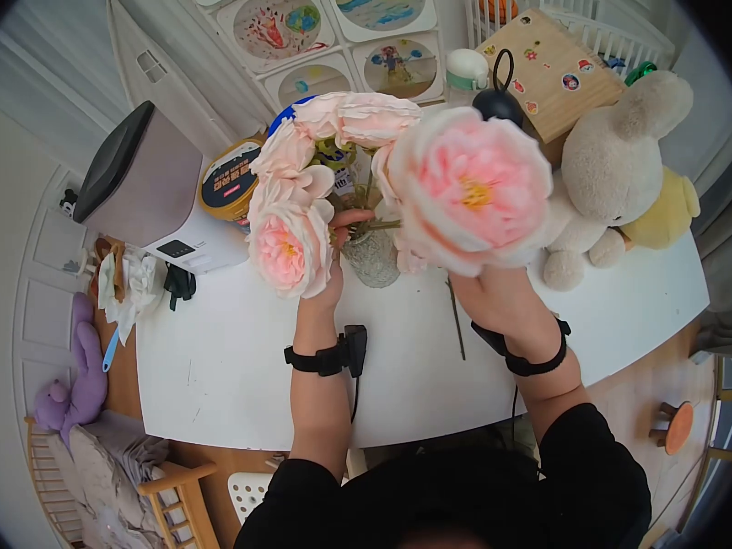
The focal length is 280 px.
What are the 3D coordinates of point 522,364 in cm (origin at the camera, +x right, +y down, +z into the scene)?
(15.6, 8.8, 23.8)

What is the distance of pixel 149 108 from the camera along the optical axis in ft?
0.836

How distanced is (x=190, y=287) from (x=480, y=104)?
62.6cm

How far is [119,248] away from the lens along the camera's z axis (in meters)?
0.433

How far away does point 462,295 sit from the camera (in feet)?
0.634

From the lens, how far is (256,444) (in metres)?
0.420

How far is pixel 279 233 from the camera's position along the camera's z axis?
22.4 centimetres

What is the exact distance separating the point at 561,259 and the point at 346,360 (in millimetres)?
332

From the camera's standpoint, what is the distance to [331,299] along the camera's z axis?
1.038 feet

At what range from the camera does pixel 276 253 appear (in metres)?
0.231

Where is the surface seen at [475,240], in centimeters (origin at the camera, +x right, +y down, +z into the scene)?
(4.2, -1.3, 10.3)

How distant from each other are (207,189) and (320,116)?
243mm

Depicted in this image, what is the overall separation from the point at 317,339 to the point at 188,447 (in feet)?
4.590

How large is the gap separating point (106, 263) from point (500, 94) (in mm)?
790

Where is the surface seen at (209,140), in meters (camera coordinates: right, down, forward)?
(-0.854, -0.749, 1.248)

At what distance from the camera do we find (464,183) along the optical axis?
123 mm

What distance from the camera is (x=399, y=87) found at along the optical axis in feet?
4.351
